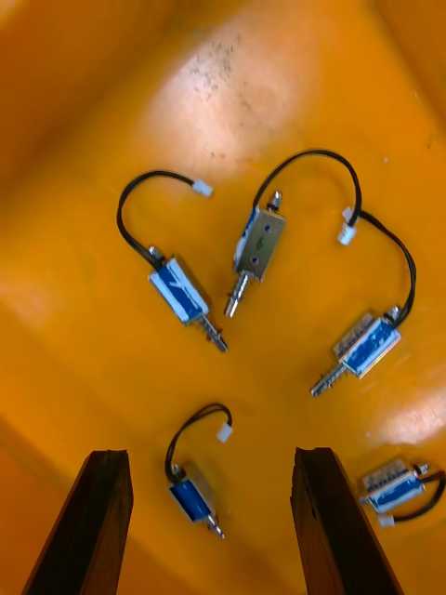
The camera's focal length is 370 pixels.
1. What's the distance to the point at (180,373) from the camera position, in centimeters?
That's 19.5cm.
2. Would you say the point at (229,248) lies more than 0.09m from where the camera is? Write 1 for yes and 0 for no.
1
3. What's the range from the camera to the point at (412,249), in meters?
Depth: 0.176m.
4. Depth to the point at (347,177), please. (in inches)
6.6in or so.
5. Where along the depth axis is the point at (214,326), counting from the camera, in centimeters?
18.6cm or so.
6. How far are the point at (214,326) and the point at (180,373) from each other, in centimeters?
I get 3.3cm.
